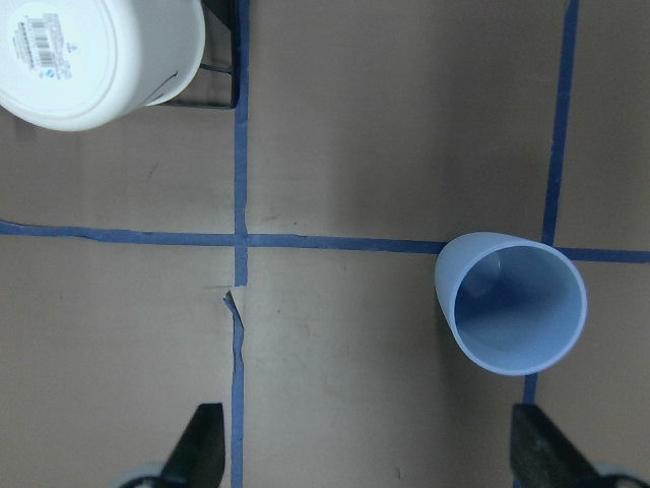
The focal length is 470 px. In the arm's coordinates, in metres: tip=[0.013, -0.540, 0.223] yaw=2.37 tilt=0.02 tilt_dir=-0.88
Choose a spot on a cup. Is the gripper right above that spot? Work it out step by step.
Cup: at (511, 294)
Where the gripper would land: (349, 286)
Gap right in the picture ~ 0.119 m
Gap up in the picture ~ -0.002 m
Picture right, in the arm's axes = (cos(yaw), sin(yaw)) = (cos(2.37), sin(2.37)) = (-0.717, 0.697)
Picture up, in the arm's axes = (-sin(yaw), cos(yaw)) = (-0.697, -0.717)
Move = gap right * picture right + gap up * picture up = 0.119 * (-0.717, 0.697) + (-0.002) * (-0.697, -0.717) = (-0.084, 0.084) m
New position = tip + move = (0.013, -0.540) + (-0.084, 0.084) = (-0.071, -0.456) m
Distance to move = sqrt((-0.084)**2 + 0.084**2) = 0.119 m
Lined up (within 0.02 m)? 0.119 >= 0.02, so no
